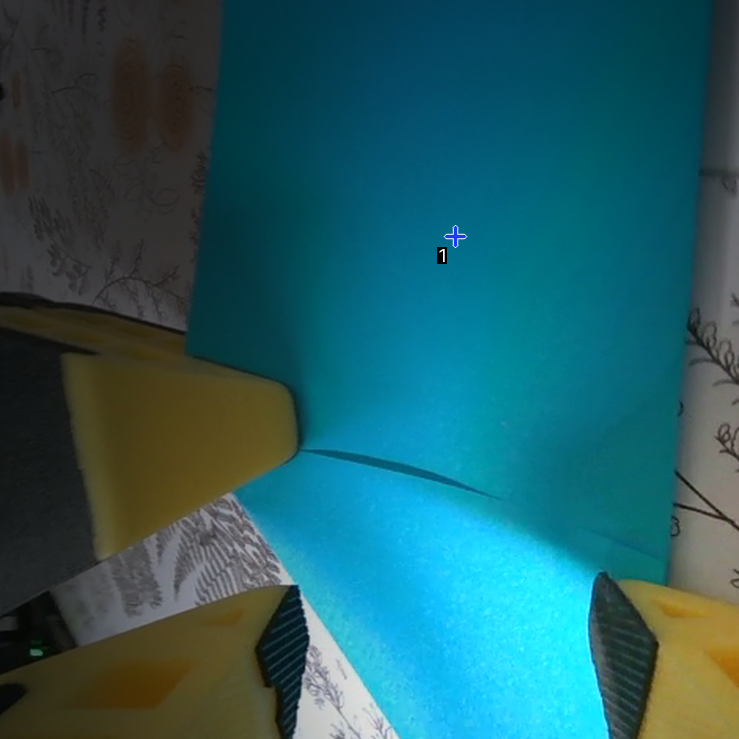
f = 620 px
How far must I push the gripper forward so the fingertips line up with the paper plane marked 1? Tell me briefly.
3.9 centimetres forward.
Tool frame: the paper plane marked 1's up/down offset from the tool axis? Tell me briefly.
4.8 centimetres up.
